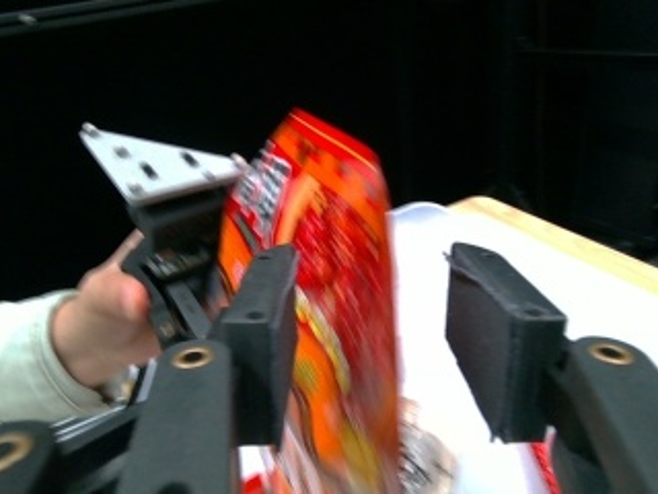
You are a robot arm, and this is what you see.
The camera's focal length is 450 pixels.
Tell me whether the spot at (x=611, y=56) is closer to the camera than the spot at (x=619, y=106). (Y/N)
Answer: Y
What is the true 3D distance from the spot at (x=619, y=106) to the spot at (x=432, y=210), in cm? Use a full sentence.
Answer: The estimated distance from the spot at (x=432, y=210) to the spot at (x=619, y=106) is 126.7 centimeters.
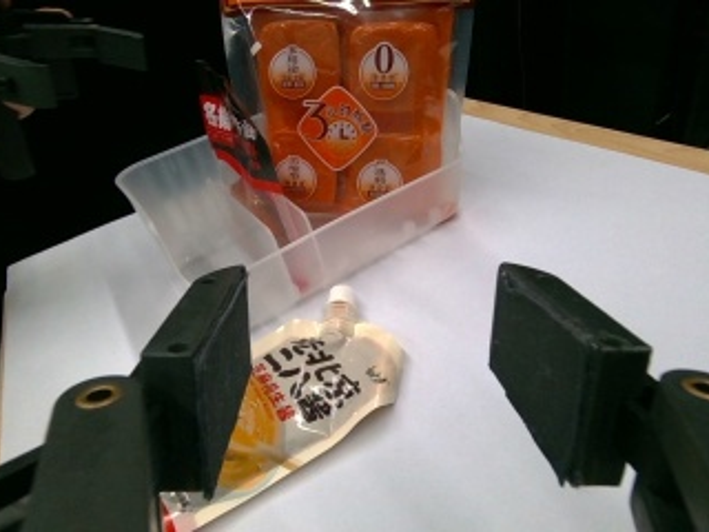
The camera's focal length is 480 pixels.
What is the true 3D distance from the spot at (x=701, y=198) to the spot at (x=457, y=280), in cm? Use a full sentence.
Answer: The estimated distance from the spot at (x=457, y=280) to the spot at (x=701, y=198) is 18.5 centimeters.
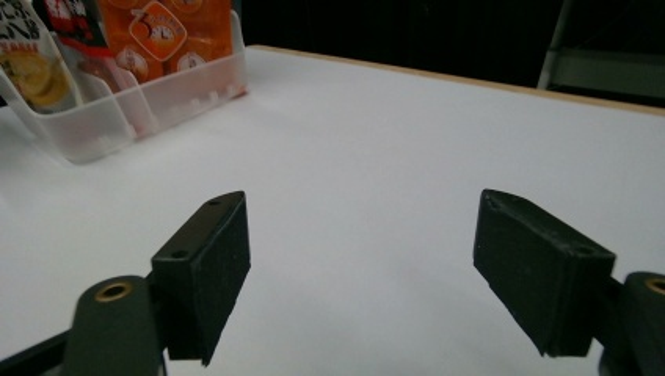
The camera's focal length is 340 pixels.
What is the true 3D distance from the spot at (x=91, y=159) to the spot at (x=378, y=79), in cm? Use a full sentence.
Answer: The estimated distance from the spot at (x=378, y=79) to the spot at (x=91, y=159) is 33.2 centimeters.
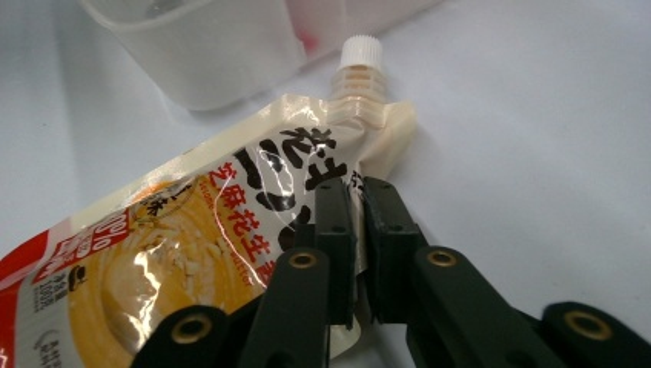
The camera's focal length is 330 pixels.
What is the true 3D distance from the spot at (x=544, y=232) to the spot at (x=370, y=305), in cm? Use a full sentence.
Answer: The estimated distance from the spot at (x=370, y=305) to the spot at (x=544, y=232) is 6.0 centimeters.
